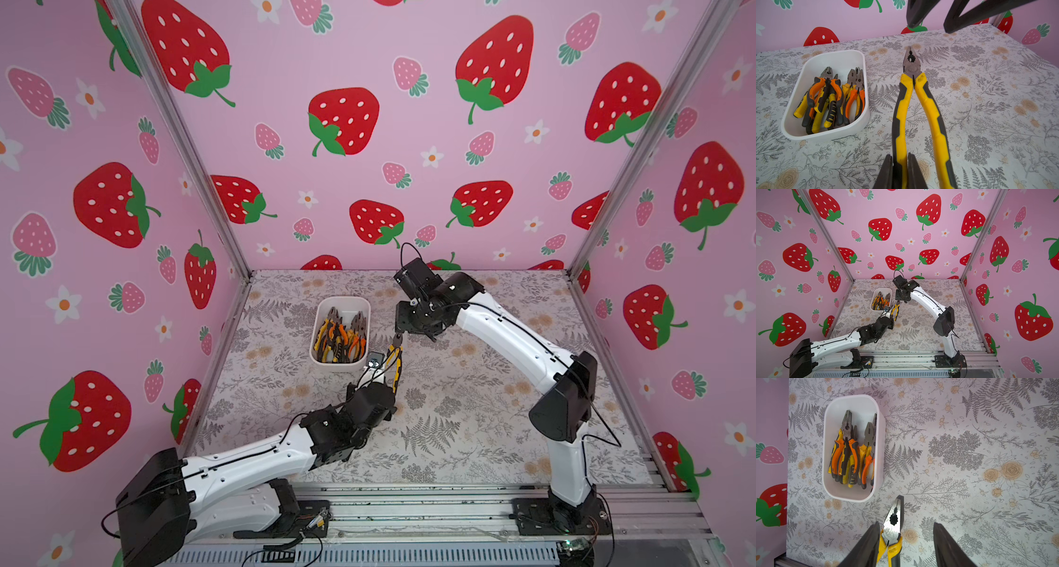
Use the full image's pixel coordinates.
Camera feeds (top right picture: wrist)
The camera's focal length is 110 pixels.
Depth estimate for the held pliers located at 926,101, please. approximately 9.0 cm
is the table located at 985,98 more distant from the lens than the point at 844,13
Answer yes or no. no
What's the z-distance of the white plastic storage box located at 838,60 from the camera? approximately 33.7 cm
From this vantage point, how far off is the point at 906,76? approximately 9.7 cm
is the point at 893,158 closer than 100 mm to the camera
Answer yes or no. yes
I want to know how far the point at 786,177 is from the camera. approximately 20.7 cm
